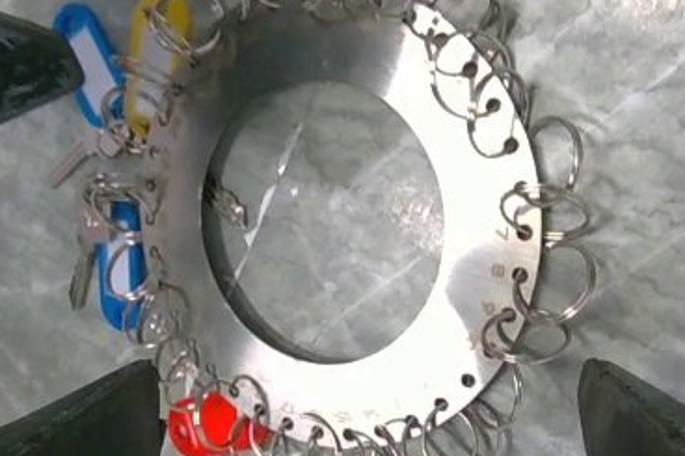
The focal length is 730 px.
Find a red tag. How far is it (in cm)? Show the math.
Position in the image: (220, 415)
Edges: (212, 393), (224, 453)
Apparent size = √((224 − 212)² + (453 − 393)²) = 61 px
Real size ≈ 2.1 cm
Depth = focal length × real size ÷ apparent size = 730 × 2.1 ÷ 61 = 25.1 cm
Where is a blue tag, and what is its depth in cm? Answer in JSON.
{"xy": [75, 21], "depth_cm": 25.8}
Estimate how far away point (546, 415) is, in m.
0.201
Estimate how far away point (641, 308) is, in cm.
18.4
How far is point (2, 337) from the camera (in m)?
0.314
